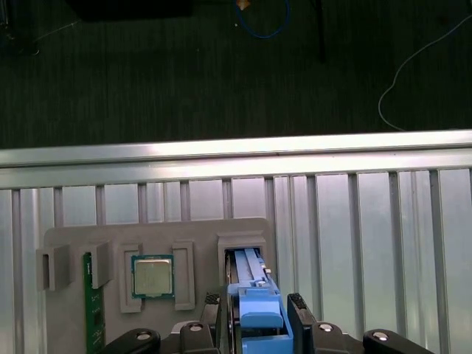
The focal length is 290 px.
How much is the width of the small square chip? (in millimetres) around 34 millimetres
If you measured straight from the small square chip at (153,271) to the green memory stick at (94,295) with a ruler, what would you get? (in millimetres) around 53 millimetres
Let me know the depth of the green memory stick. (in millimetres) around 245 millimetres
